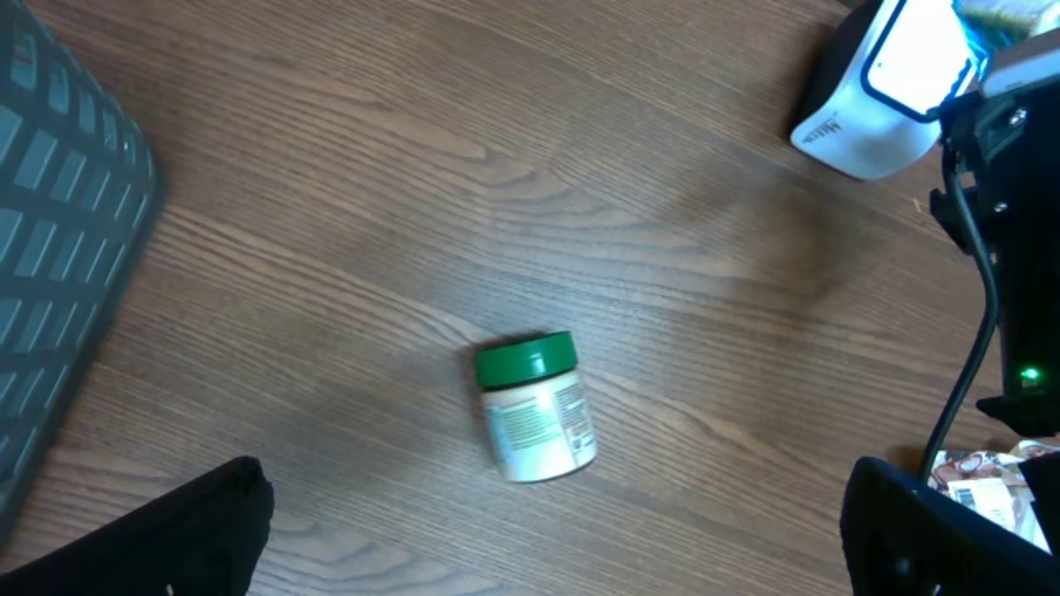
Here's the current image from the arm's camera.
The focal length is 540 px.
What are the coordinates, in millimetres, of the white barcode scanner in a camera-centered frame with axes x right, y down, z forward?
(260, -170, 382)
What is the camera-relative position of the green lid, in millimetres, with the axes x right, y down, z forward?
(-10, 39, 328)
